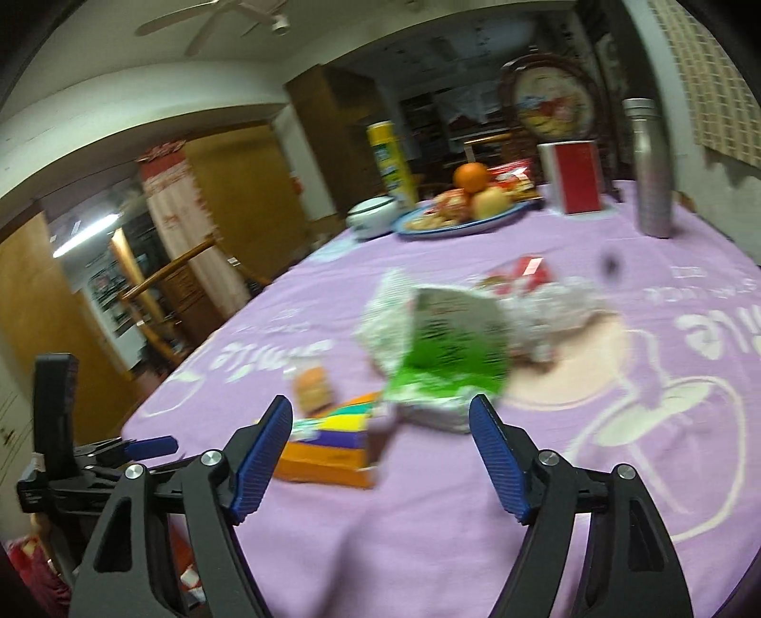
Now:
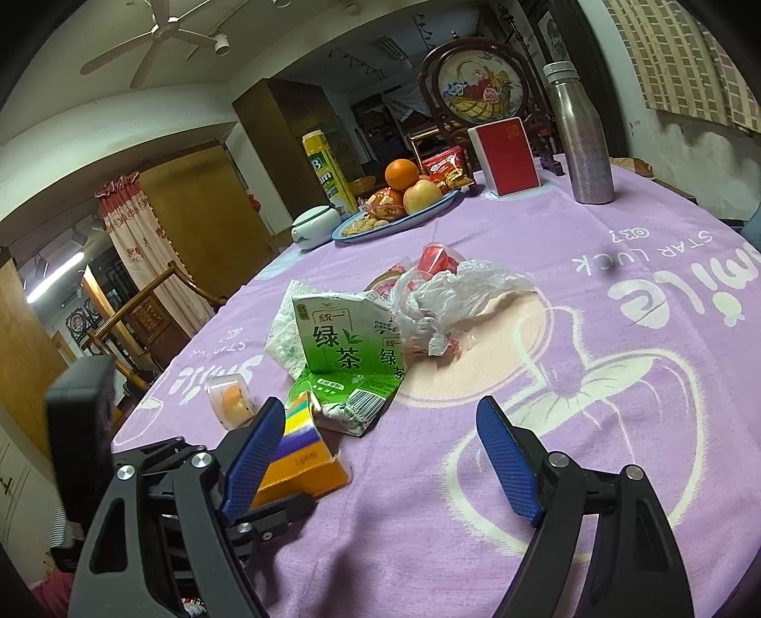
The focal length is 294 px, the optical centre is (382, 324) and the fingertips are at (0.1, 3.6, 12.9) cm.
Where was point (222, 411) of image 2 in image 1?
[297, 394]
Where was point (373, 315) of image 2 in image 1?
[487, 315]
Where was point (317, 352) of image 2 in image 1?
[421, 345]
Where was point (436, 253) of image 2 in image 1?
[534, 263]
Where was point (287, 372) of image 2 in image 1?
[373, 362]
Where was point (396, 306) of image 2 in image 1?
[516, 310]
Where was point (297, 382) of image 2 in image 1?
[392, 374]
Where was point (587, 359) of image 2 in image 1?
[665, 379]
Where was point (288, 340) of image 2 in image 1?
[384, 329]
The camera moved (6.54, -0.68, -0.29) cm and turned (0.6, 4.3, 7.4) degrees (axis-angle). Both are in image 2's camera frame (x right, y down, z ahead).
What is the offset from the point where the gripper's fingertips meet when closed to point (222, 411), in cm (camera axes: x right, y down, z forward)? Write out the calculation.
Match in image 1: (297, 394)
Lens distortion: too large to triangulate
Depth: about 22.3 cm
Right of the camera: about -14.1 cm
Down from the camera: about 7.7 cm
Offset = (right, down, depth) - fingertips = (-14.1, 7.7, 22.3) - (0.1, 3.6, 12.9) = (-14.2, 4.1, 9.4) cm
Between the fingers? no
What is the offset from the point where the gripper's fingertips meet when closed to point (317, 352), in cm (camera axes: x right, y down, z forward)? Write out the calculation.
Match in image 1: (421, 345)
Lens distortion: small
Corrected for the turn = (421, 345) rotated by (-0.6, -4.3, -7.4) degrees = (401, 344)
Disparity in x = 401 - 317 = 84 px
Pixels from centre = 401 - 382 = 19 px
Depth = (focal length * move right - pixels from centre * move ahead) / disparity = (294 * 6.54 - 19 * (-0.29)) / 84 = (1922.76 - (-5.51)) / 84 = 1928.27 / 84 = 23.0 cm
Right of the camera = (x - centre x) * depth / focal length = (317 - 382) * 23.0 / 294 = -5.1 cm
Down from the camera = (y - centre y) * depth / focal length = (352 - 324) * 23.0 / 294 = 2.2 cm
Offset = (right, down, depth) - fingertips = (-5.1, 2.2, 23.0) - (0.1, 3.6, 12.9) = (-5.2, -1.4, 10.1) cm
Between the fingers? no
